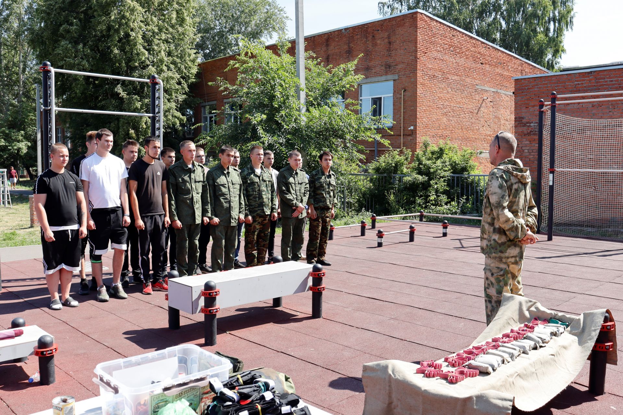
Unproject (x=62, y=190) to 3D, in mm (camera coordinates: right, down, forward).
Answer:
(-3084, -215, 6301)

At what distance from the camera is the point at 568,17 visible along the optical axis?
1474 inches

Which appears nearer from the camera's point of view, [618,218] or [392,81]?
[618,218]

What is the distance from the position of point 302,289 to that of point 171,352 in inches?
105

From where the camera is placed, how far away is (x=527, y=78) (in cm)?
1800

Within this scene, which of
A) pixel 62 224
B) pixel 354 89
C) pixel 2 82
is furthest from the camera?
pixel 2 82

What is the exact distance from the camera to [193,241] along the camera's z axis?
25.7ft

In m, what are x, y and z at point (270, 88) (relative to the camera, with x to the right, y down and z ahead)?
(-1.32, -3.84, 16.36)

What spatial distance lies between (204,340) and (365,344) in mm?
1688

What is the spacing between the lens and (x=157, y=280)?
7723 millimetres

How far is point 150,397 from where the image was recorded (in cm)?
308

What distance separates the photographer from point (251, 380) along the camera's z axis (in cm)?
344

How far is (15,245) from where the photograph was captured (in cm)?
1218

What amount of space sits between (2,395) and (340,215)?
47.0ft

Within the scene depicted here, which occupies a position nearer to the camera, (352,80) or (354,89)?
(352,80)

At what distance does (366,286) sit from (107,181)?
4.08 meters

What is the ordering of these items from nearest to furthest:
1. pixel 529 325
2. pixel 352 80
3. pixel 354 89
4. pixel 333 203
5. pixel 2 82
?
pixel 529 325 → pixel 333 203 → pixel 352 80 → pixel 354 89 → pixel 2 82

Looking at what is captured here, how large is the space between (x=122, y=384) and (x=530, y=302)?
3.42m

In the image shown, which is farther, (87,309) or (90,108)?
(90,108)

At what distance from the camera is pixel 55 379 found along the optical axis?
4.43m

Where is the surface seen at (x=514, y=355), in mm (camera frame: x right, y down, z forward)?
(1426, 1041, 3580)

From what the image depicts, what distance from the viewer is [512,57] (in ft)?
82.6

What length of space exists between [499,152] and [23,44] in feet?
158
